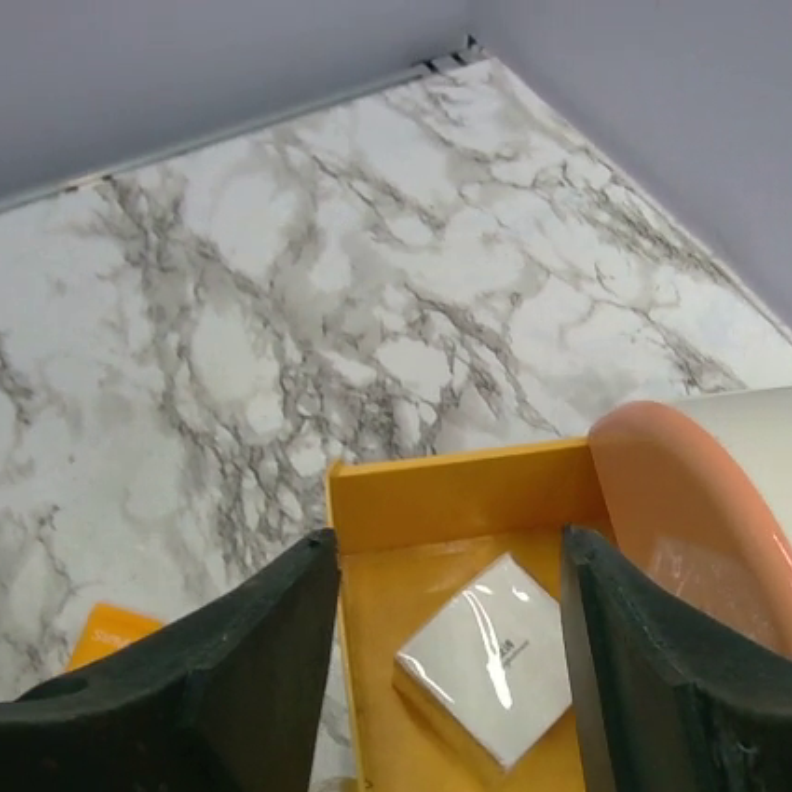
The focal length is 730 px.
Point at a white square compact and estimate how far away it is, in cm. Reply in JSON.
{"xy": [485, 662], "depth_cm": 25.5}
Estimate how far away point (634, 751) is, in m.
0.080
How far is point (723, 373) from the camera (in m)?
0.519
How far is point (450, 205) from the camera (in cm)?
57.3
